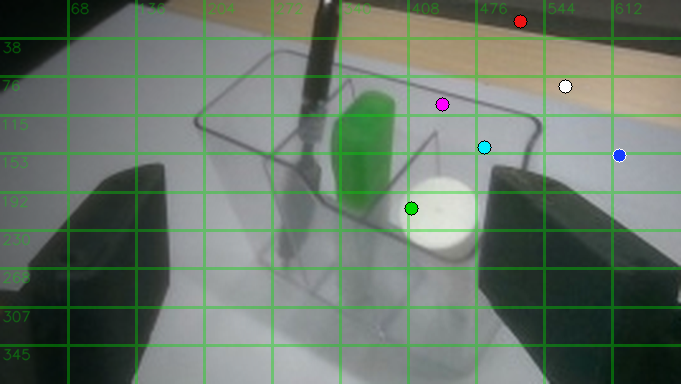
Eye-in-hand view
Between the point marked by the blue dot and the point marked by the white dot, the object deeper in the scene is the point marked by the white dot.
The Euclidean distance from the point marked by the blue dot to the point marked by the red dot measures 143.7 centimetres.
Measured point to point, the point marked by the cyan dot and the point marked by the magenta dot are 2.4 centimetres apart.
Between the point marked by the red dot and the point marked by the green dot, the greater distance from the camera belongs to the point marked by the red dot.
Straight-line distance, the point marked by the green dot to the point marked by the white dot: 25.3 centimetres.
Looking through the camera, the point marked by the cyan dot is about 22.2 centimetres away.
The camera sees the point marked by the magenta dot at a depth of 22.3 centimetres.
